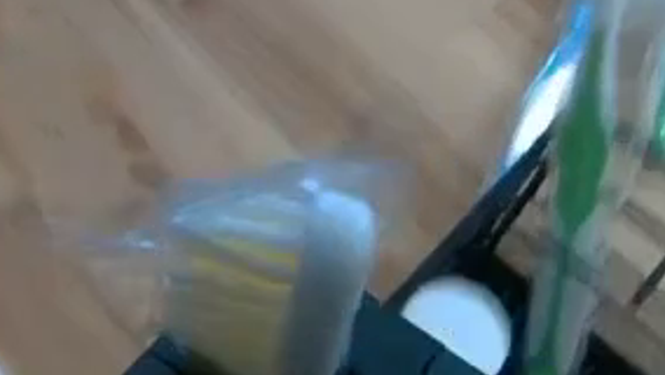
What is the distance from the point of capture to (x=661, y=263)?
0.956ft

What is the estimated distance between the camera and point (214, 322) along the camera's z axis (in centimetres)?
7.7

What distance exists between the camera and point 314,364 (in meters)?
0.077

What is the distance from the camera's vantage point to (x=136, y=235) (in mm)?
271

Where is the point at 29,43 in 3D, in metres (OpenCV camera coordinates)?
(-0.129, -0.062, 0.306)

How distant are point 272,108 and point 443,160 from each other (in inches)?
2.74

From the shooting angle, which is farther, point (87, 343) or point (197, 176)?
point (197, 176)

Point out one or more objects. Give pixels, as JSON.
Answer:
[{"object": "wrapped toothbrush", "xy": [268, 273]}]

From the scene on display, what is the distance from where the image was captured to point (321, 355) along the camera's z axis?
80mm

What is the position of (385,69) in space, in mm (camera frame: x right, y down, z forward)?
(21, -50, 323)

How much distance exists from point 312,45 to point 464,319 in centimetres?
18.1

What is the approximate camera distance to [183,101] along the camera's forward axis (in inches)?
11.88

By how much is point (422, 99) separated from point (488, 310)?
15.7 centimetres

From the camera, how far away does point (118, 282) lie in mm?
261

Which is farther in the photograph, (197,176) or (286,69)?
(286,69)

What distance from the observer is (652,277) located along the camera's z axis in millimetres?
290

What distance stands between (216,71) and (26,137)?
0.269ft

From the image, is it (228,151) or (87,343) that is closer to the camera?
(87,343)
